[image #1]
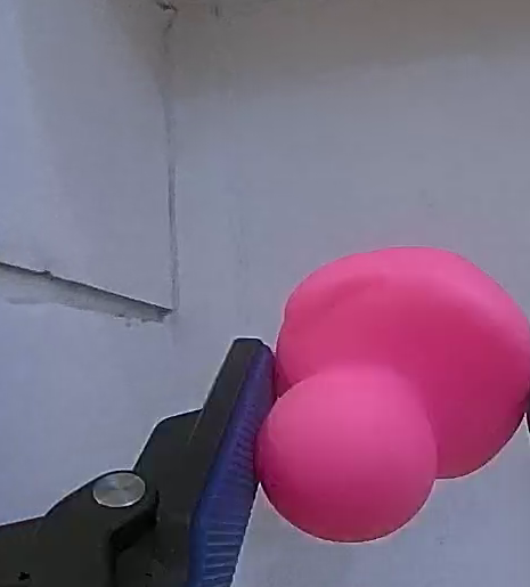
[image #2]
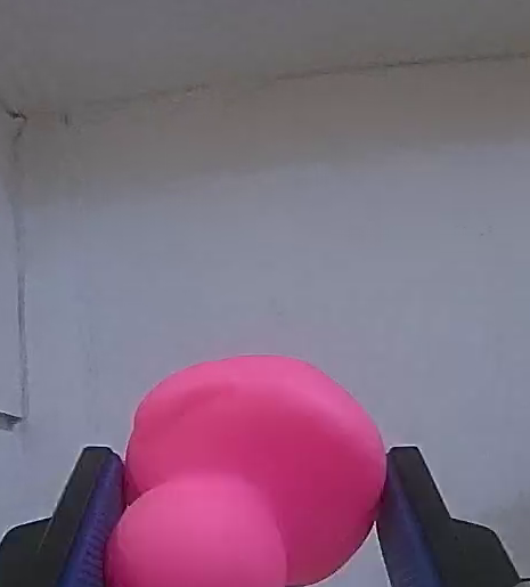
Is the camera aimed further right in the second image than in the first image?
Yes.

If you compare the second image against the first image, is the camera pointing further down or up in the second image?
Up.

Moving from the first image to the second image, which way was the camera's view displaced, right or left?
Right.

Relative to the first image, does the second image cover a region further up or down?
Up.

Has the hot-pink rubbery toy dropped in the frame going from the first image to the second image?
Yes.

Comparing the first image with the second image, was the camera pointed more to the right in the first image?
No.

